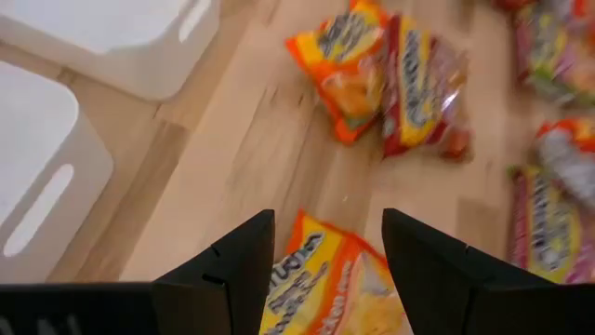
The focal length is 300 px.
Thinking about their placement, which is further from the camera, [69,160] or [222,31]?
[222,31]

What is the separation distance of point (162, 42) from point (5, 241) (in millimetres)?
156

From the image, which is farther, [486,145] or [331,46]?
[486,145]

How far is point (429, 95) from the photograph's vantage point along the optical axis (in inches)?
10.72

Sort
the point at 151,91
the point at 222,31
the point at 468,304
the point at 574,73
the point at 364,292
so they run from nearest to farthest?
the point at 468,304 < the point at 364,292 < the point at 151,91 < the point at 222,31 < the point at 574,73

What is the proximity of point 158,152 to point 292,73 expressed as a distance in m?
0.155

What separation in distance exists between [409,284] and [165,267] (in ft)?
0.671

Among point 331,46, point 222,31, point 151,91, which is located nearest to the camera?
point 151,91

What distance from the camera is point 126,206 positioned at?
0.242 metres

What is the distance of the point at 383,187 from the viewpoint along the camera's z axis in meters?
0.291

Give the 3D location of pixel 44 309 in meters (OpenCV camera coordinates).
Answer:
(-0.030, 0.016, 0.035)

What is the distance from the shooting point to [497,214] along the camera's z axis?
0.997ft

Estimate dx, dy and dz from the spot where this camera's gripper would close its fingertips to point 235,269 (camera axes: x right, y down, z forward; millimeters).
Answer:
(-24, 2, -46)

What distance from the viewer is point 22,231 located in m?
0.170

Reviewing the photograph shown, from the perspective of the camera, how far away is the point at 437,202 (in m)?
0.296

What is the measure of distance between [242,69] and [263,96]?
0.126ft

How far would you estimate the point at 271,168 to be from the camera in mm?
277

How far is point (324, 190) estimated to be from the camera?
0.279m

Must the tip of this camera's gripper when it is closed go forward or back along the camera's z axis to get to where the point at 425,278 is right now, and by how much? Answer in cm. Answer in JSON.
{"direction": "back", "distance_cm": 3.4}

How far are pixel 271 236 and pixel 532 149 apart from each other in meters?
0.375

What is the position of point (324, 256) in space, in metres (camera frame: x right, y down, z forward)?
(0.018, 0.064, 0.225)

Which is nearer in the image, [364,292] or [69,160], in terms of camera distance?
[69,160]

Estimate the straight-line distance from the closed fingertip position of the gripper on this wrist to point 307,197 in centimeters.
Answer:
16.4

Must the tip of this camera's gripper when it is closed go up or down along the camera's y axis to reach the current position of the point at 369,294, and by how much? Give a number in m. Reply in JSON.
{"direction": "down", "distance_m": 0.072}

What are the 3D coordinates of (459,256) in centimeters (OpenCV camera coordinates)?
(3.7, 2.0, 6.9)

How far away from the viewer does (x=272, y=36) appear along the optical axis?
1.091ft

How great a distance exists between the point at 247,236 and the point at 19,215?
162 mm
